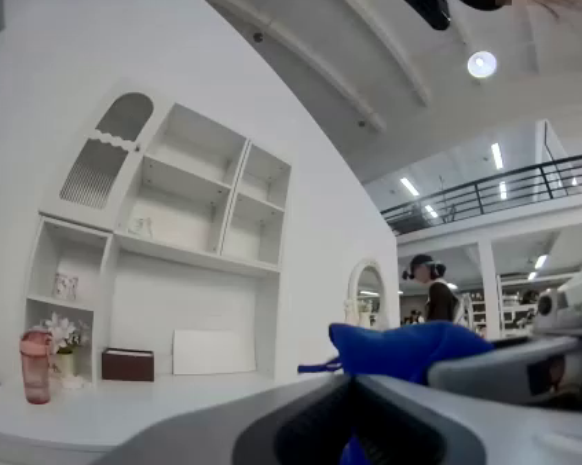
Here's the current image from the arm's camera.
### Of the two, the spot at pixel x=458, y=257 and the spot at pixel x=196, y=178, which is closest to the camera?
The spot at pixel x=196, y=178

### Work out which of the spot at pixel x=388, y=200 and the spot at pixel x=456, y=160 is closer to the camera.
The spot at pixel x=456, y=160

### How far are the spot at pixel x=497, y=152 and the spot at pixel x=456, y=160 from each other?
Approx. 3.6 feet

